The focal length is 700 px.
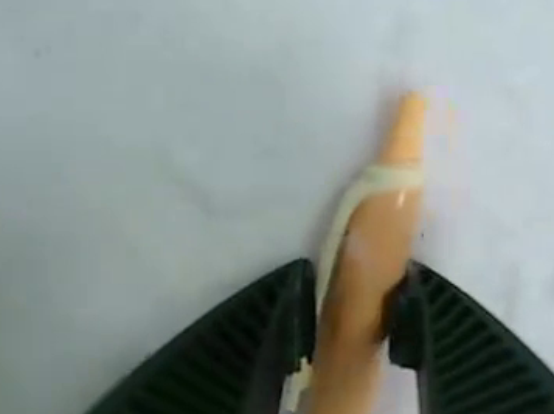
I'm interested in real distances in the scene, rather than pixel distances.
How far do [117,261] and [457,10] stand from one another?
87 mm

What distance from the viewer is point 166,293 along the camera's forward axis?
153mm

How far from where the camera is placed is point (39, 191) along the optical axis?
15.3 cm

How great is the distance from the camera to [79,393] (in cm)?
16.2

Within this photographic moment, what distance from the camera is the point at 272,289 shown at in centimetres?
12.7

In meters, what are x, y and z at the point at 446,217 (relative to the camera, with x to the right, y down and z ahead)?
(0.034, 0.002, 0.139)

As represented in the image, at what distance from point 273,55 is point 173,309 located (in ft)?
0.191

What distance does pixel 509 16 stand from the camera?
12.7 centimetres

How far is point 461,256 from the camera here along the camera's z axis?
0.140m

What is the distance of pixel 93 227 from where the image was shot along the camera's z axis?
0.501 ft

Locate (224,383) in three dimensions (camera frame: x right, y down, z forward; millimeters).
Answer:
(-7, 25, 104)

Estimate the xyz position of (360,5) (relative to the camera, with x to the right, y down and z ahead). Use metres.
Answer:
(0.016, -0.038, 0.131)

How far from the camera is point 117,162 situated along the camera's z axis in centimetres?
14.8

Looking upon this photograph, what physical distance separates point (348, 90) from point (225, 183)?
3.2 centimetres

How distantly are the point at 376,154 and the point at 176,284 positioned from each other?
5.1 centimetres

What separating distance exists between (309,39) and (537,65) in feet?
0.145

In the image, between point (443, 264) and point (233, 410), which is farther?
point (443, 264)

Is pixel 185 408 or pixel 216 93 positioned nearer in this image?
pixel 185 408

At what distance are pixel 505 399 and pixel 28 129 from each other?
0.349 ft

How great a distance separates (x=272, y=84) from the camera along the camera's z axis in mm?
138
